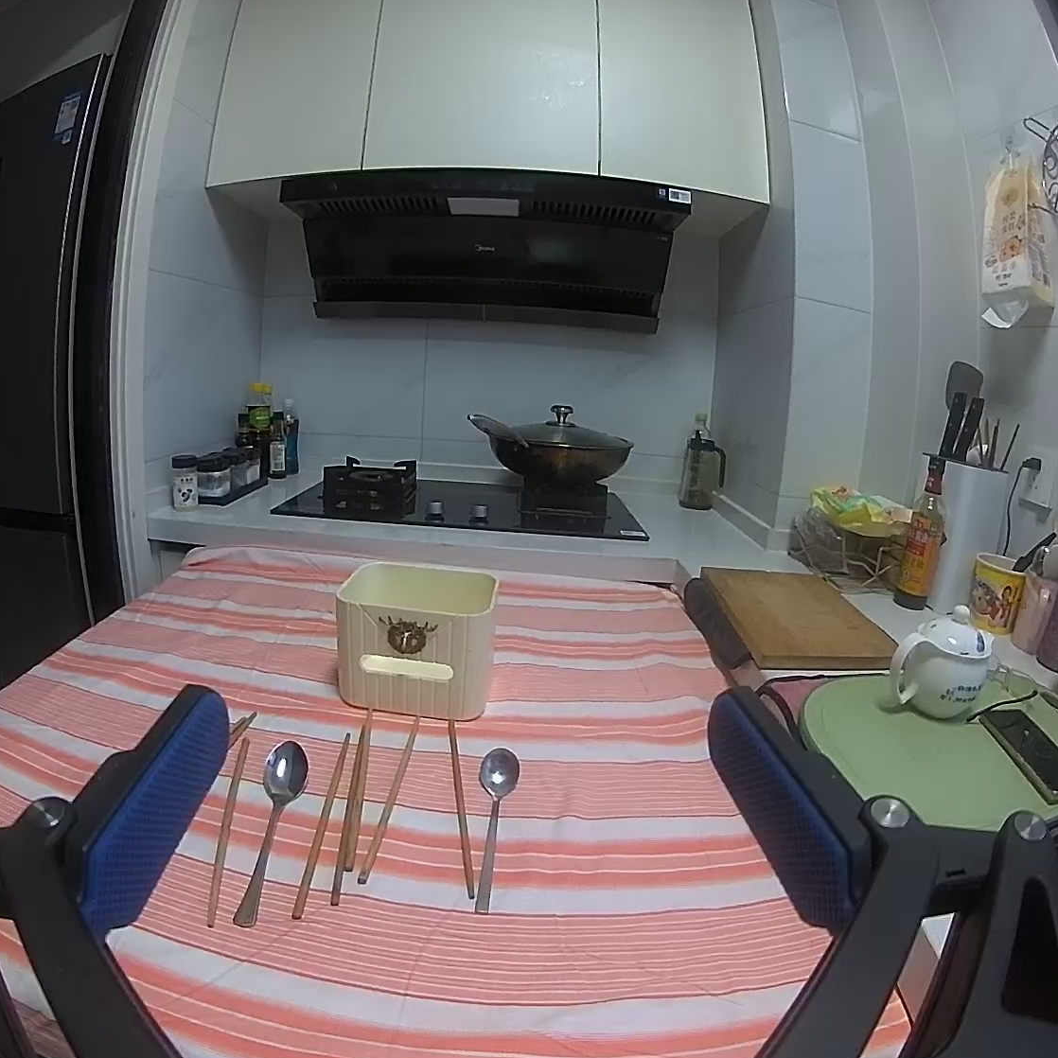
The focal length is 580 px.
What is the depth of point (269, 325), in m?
1.523
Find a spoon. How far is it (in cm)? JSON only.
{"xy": [284, 781], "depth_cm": 44.5}
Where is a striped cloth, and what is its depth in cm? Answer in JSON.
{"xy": [642, 947], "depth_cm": 29.8}
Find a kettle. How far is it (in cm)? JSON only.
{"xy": [941, 665], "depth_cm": 40.4}
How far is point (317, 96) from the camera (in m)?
1.018
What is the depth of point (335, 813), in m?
0.430
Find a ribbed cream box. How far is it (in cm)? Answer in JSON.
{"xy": [415, 627], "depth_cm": 56.0}
